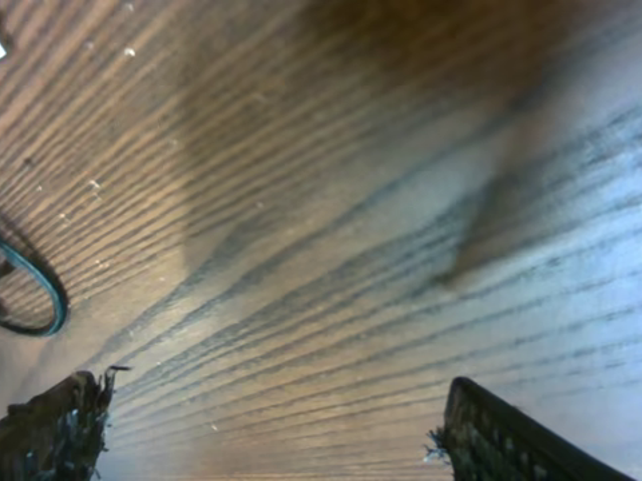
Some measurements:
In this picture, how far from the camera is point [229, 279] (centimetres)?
12.7cm

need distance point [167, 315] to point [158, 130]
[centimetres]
7.1cm

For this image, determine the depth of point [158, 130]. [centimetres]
10.1cm

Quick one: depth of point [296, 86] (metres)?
0.087m

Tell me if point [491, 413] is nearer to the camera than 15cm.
yes

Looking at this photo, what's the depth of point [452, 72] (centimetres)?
8.0cm

